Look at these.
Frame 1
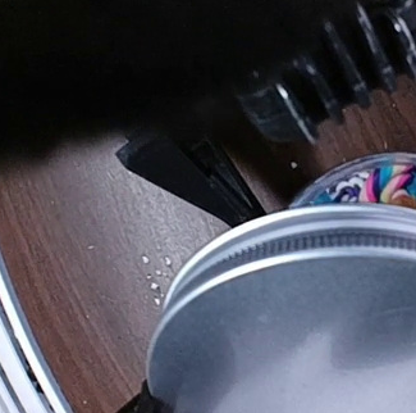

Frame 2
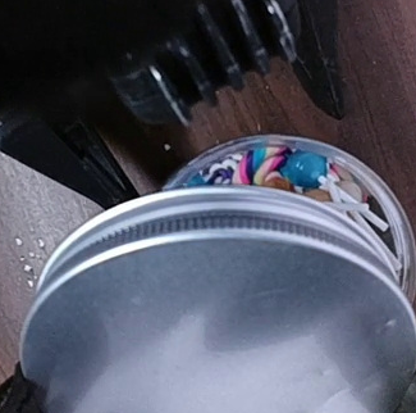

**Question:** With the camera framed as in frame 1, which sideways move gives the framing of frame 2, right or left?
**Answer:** Right.

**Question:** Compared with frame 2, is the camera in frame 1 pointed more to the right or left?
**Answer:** Left.

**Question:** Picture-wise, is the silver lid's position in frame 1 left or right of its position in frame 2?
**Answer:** Right.

